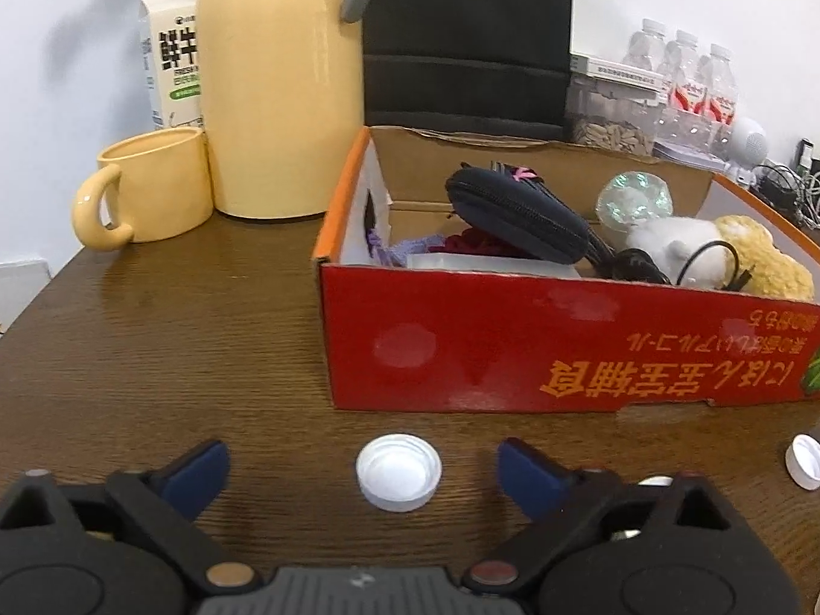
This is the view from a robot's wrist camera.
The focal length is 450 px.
Operator: Suppose the dark pouch gets towed away from the yellow thermos. Which side of the dark pouch is at the front, right or left?
Robot: Right
Operator: In a copy of this image mirrored left-to-right, is the white bottle cap @ [399, 478] to the left or right of the shiny ball?
Robot: Right
Operator: Dragging the mouse pointer from the shiny ball to the white bottle cap @ [399, 478] in this image, which way would it move, right or left?
Robot: Left
Operator: If the camera fired its flash, would the white bottle cap @ [399, 478] catch less of that light than the shiny ball?
Robot: No
Operator: Using a depth slice that isolates whichever of the white bottle cap @ [399, 478] and the yellow thermos is nearer, would the slice contain the yellow thermos?
Robot: No
Operator: If the photo were rotated 90 degrees counterclockwise, would the dark pouch appear above or below the yellow thermos?
Robot: Above
